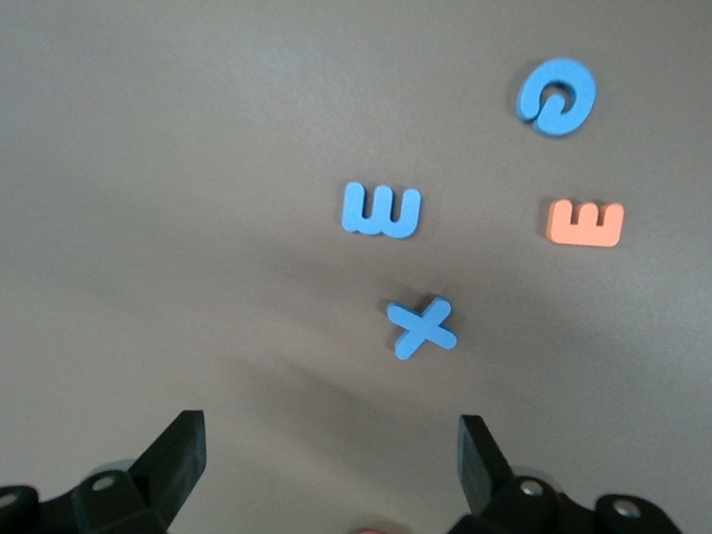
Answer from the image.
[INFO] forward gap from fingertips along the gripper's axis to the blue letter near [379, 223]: 5.4 centimetres
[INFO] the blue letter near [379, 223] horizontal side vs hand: right
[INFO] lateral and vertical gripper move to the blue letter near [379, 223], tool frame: right 2.0 centimetres; up 8.2 centimetres
